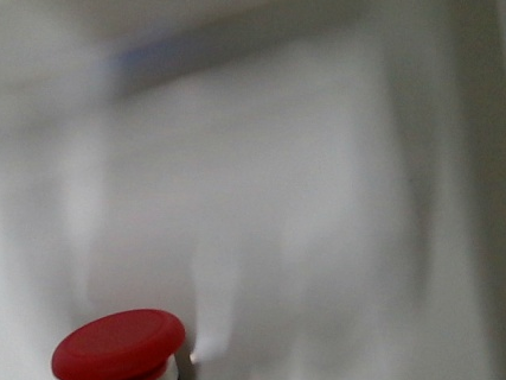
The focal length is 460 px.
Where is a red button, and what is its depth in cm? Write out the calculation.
Pixel: (117, 352)
Opposite edges: (54, 371), (183, 333)
Apparent size = √((183 − 54)² + (371 − 333)²) = 134 px
True size ≈ 3.9 cm
Depth = focal length × true size ÷ apparent size = 460 × 3.9 ÷ 134 = 13.4 cm
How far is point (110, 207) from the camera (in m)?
0.150
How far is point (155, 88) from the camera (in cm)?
14.2
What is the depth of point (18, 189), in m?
0.150
